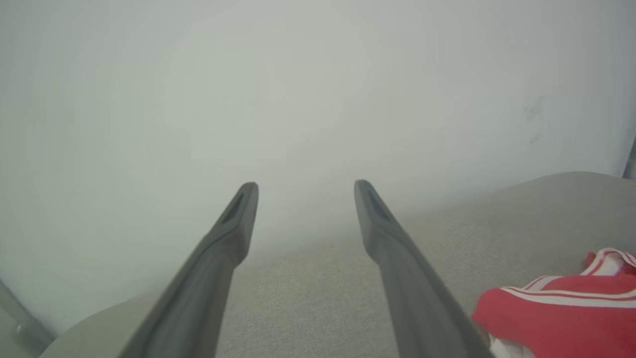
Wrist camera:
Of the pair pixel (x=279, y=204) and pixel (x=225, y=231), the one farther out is pixel (x=279, y=204).
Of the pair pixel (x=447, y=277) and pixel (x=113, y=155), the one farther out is pixel (x=113, y=155).
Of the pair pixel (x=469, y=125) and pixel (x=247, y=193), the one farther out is pixel (x=469, y=125).
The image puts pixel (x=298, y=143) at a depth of 54 centimeters.
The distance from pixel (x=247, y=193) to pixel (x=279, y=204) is 49 centimeters.
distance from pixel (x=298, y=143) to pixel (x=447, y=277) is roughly 37 centimeters
